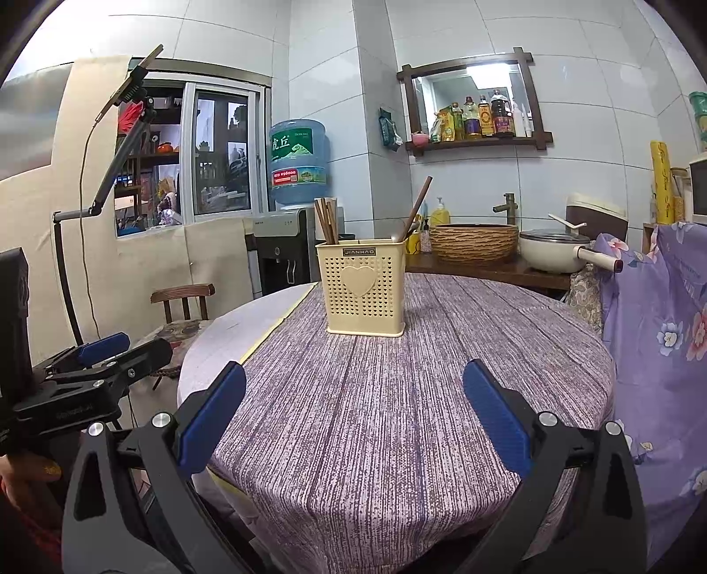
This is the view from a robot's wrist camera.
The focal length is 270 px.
Operator: Estimate depth: the spot at pixel 303,242. Measure in inches.
Robot: 41.2 inches
Operator: Tell me the distance from the camera to the spot at pixel 401,380. Measure in inches.
Robot: 12.6 inches
Operator: does the spot at pixel 176,338 sit further than 20 inches away from the lens
Robot: yes
Operator: Can you estimate how far the spot at pixel 363,344 is from the spot at pixel 176,338 in inches?
Robot: 25.1 inches
Operator: Which is farther away in this picture, the spot at pixel 490,495 or the spot at pixel 363,344?
Robot: the spot at pixel 363,344
